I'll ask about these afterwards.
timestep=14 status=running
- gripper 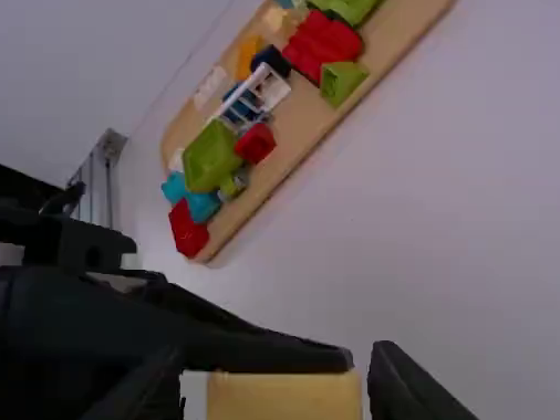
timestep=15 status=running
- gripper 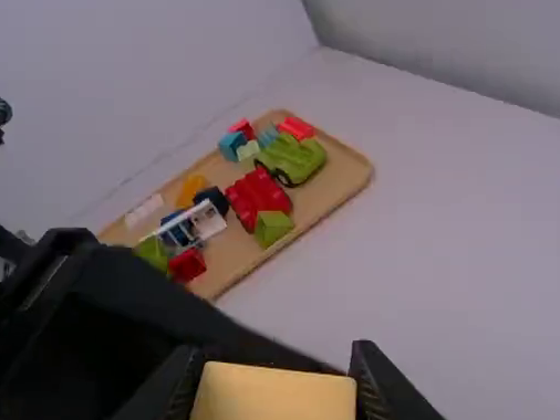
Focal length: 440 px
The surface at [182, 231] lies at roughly 524 millimetres from the camera.
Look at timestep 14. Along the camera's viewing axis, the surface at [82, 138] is 757 millimetres out.
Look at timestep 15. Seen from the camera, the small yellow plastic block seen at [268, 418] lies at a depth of 82 millimetres.
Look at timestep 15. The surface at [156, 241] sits 494 millimetres from the camera.
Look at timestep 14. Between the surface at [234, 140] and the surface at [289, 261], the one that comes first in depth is the surface at [289, 261].
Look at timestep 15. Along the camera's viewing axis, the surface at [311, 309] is 392 millimetres out.
